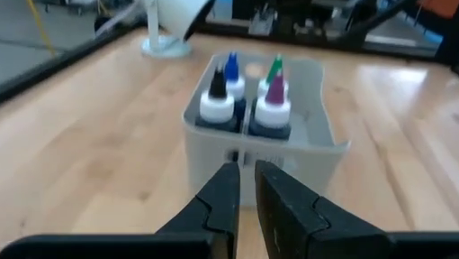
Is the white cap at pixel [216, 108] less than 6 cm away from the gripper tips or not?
No
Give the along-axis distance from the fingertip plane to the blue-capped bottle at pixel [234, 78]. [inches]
6.5 in.
